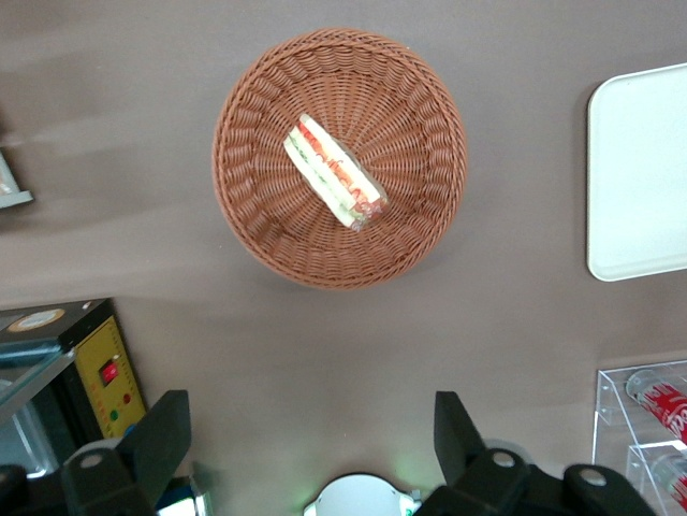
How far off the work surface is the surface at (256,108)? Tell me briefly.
Measured up from the work surface, the surface at (256,108) is at 1.1 inches.

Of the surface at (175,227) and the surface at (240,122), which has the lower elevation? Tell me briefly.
Of the surface at (175,227) and the surface at (240,122), the surface at (175,227) is lower.

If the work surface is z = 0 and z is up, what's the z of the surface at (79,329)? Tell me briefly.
Relative to the work surface, the height of the surface at (79,329) is 3.4 inches.

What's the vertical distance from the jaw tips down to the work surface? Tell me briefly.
To bring its tips level with the work surface, the hand must descend 15.9 inches.

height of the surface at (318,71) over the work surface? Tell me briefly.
Relative to the work surface, the height of the surface at (318,71) is 0.7 inches.

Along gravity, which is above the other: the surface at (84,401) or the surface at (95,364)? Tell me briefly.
Of the surface at (84,401) and the surface at (95,364), the surface at (84,401) is higher.

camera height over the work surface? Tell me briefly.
The camera is 21.4 inches above the work surface.

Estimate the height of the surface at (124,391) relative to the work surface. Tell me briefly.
Relative to the work surface, the height of the surface at (124,391) is 1.9 inches.

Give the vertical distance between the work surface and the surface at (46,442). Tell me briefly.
The surface at (46,442) is 4.7 inches above the work surface.

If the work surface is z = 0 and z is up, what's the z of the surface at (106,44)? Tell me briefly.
Measured up from the work surface, the surface at (106,44) is at 0.0 inches.

